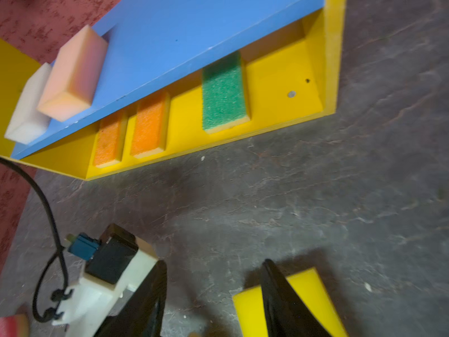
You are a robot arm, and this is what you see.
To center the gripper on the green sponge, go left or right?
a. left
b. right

b. right

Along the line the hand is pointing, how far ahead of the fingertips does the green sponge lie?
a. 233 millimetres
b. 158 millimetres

a. 233 millimetres

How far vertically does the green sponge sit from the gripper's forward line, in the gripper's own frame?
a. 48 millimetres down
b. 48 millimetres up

b. 48 millimetres up

